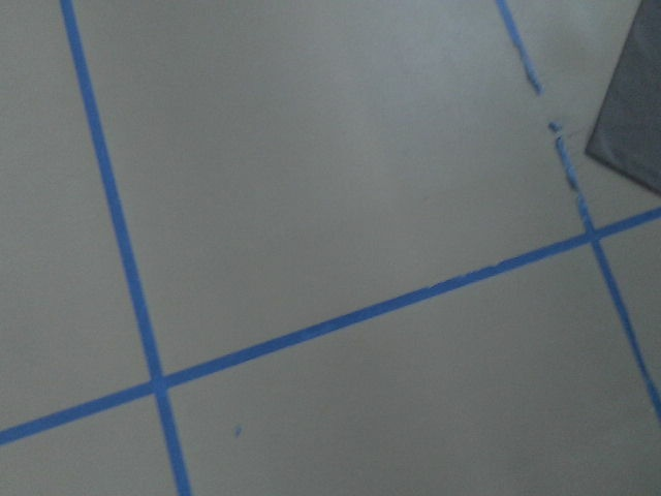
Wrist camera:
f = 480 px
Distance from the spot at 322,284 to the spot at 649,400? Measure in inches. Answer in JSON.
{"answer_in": 12.4}
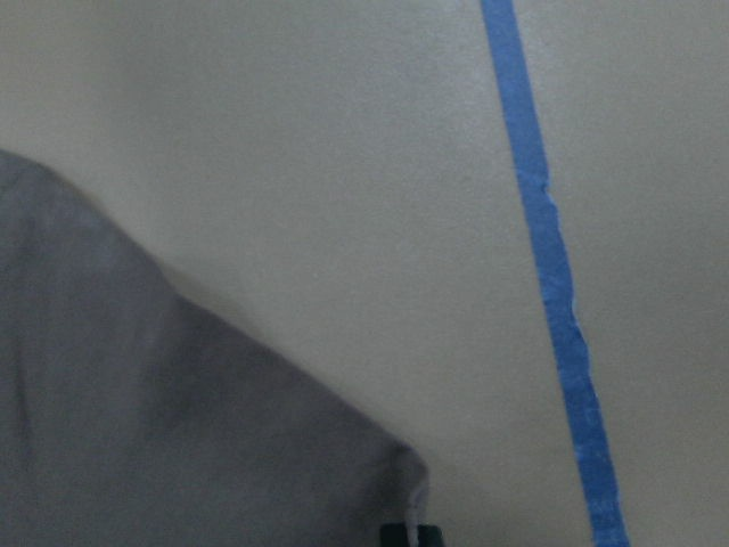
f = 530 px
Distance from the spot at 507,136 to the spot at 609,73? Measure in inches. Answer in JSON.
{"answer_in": 1.5}
